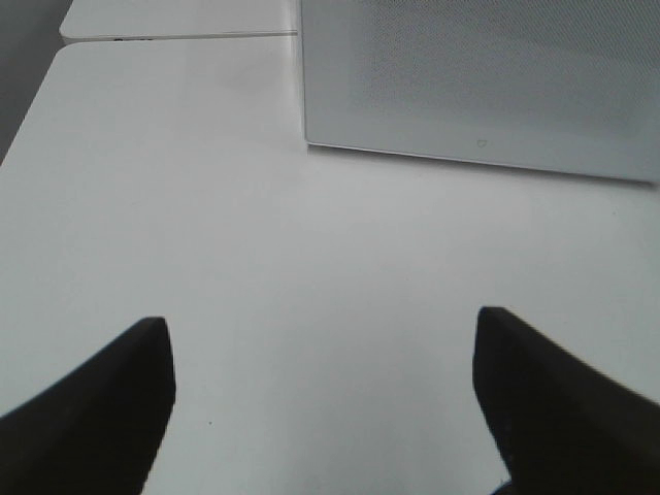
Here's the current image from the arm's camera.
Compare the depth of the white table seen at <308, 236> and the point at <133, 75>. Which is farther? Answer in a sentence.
Between the white table seen at <308, 236> and the point at <133, 75>, the greater distance from the camera belongs to the point at <133, 75>.
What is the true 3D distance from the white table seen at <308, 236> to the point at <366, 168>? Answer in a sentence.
The white table seen at <308, 236> and the point at <366, 168> sit about 10.7cm from each other.
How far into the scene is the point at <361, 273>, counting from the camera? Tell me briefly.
The point at <361, 273> lies at roughly 43.6cm from the camera.
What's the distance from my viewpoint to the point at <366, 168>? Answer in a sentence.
From the viewpoint of this photo, the point at <366, 168> is 52.2cm away.
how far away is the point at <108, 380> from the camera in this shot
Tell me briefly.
The point at <108, 380> is at a depth of 9.0cm.
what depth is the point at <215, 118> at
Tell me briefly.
The point at <215, 118> appears at a camera distance of 58.0cm.
